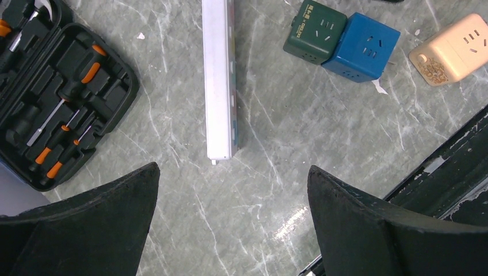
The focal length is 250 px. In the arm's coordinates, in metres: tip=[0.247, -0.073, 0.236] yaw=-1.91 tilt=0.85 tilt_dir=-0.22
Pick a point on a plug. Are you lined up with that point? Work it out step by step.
Plug: at (319, 23)
Spot straight below the gripper: (260, 143)
Error right in the image ~ 0.072 m
Error up in the image ~ 0.150 m
Image right, in the arm's axes = (cos(yaw), sin(yaw)) = (cos(-1.91), sin(-1.91)) = (-0.333, -0.943)
Image up, in the arm's axes = (-sin(yaw), cos(yaw)) = (0.943, -0.333)
Move = error right * image right + error up * image up = 0.072 * (-0.333, -0.943) + 0.150 * (0.943, -0.333) = (0.117, -0.118) m
Goal = tip + move = (0.247, -0.073) + (0.117, -0.118) = (0.364, -0.191) m
Distance to move = sqrt(0.117**2 + (-0.118)**2) = 0.166 m
Lined up (within 0.02 m)? 0.166 >= 0.02, so no
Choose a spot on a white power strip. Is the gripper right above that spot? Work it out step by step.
White power strip: at (214, 38)
Spot straight below the gripper: (260, 143)
Error right in the image ~ -0.051 m
Error up in the image ~ 0.128 m
Image right, in the arm's axes = (cos(yaw), sin(yaw)) = (cos(-1.91), sin(-1.91)) = (-0.333, -0.943)
Image up, in the arm's axes = (-sin(yaw), cos(yaw)) = (0.943, -0.333)
Move = error right * image right + error up * image up = -0.051 * (-0.333, -0.943) + 0.128 * (0.943, -0.333) = (0.138, 0.005) m
Goal = tip + move = (0.247, -0.073) + (0.138, 0.005) = (0.385, -0.068) m
Distance to move = sqrt(0.138**2 + 0.005**2) = 0.138 m
Lined up (within 0.02 m)? 0.138 >= 0.02, so no
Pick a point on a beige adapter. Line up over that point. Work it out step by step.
Beige adapter: at (451, 54)
Spot straight below the gripper: (260, 143)
Error right in the image ~ 0.221 m
Error up in the image ~ 0.110 m
Image right, in the arm's axes = (cos(yaw), sin(yaw)) = (cos(-1.91), sin(-1.91)) = (-0.333, -0.943)
Image up, in the arm's axes = (-sin(yaw), cos(yaw)) = (0.943, -0.333)
Move = error right * image right + error up * image up = 0.221 * (-0.333, -0.943) + 0.110 * (0.943, -0.333) = (0.030, -0.245) m
Goal = tip + move = (0.247, -0.073) + (0.030, -0.245) = (0.277, -0.318) m
Distance to move = sqrt(0.030**2 + (-0.245)**2) = 0.247 m
Already lined up (within 0.02 m)? 0.247 >= 0.02, so no
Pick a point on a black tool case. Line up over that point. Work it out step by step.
Black tool case: at (58, 41)
Spot straight below the gripper: (260, 143)
Error right in the image ~ -0.305 m
Error up in the image ~ 0.151 m
Image right, in the arm's axes = (cos(yaw), sin(yaw)) = (cos(-1.91), sin(-1.91)) = (-0.333, -0.943)
Image up, in the arm's axes = (-sin(yaw), cos(yaw)) = (0.943, -0.333)
Move = error right * image right + error up * image up = -0.305 * (-0.333, -0.943) + 0.151 * (0.943, -0.333) = (0.244, 0.237) m
Goal = tip + move = (0.247, -0.073) + (0.244, 0.237) = (0.491, 0.164) m
Distance to move = sqrt(0.244**2 + 0.237**2) = 0.340 m
Already lined up (within 0.02 m)? 0.340 >= 0.02, so no
